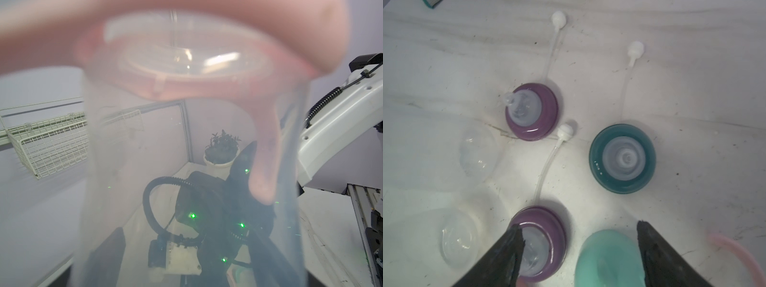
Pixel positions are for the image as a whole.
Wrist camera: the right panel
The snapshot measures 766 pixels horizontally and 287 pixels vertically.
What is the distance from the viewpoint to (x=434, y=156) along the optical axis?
0.234 m

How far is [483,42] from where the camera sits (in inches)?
9.87

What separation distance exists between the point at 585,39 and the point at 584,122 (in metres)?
0.109

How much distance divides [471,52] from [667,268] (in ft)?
1.072

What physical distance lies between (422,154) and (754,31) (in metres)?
0.446

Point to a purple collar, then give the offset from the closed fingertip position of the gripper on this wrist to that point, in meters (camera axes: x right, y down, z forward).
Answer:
(553, 231), offset (-0.024, 0.033, 0.067)

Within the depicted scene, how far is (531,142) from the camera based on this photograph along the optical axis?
206 mm

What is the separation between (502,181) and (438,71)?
20.6 centimetres

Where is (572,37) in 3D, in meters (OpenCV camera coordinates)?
(-0.003, -0.135, 0.219)

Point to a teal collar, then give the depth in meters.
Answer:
[622,158], 0.151 meters

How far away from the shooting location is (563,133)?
0.185 m

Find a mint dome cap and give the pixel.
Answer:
(608, 258)

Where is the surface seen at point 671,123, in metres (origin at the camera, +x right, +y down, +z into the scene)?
(0.107, -0.020, 0.175)

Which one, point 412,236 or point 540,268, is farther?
point 412,236

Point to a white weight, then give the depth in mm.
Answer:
(636, 48), 183 mm

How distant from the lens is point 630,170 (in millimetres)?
149

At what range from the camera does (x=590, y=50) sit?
210 mm

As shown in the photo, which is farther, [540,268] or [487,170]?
[487,170]

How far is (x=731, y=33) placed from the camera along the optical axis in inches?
6.93

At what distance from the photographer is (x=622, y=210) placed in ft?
0.563

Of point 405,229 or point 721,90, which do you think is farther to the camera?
point 405,229
